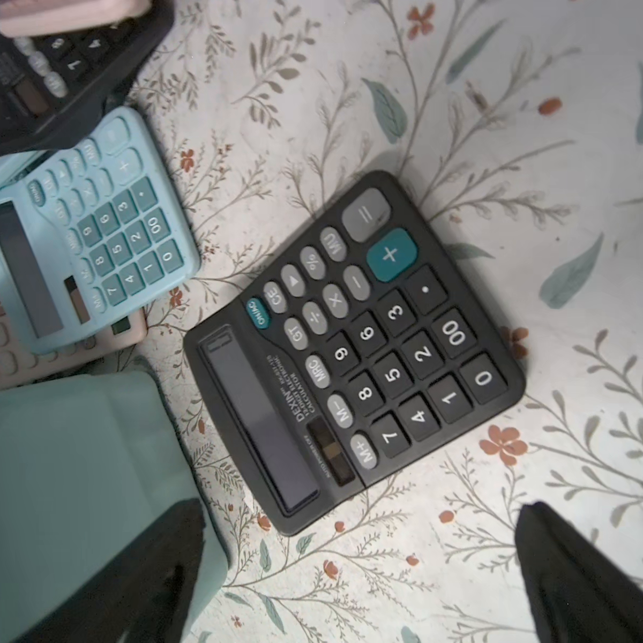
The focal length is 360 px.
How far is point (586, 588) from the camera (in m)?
0.068
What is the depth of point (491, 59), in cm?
15.8
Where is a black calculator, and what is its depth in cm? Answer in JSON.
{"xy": [16, 95], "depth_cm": 22.9}
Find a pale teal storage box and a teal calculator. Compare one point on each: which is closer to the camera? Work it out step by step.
Pale teal storage box: pixel (16, 483), depth ~ 19.6 cm
Teal calculator: pixel (84, 235), depth ~ 25.8 cm
Depths: 19.6 < 25.8
Closer to the camera: pale teal storage box
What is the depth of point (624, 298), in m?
0.146
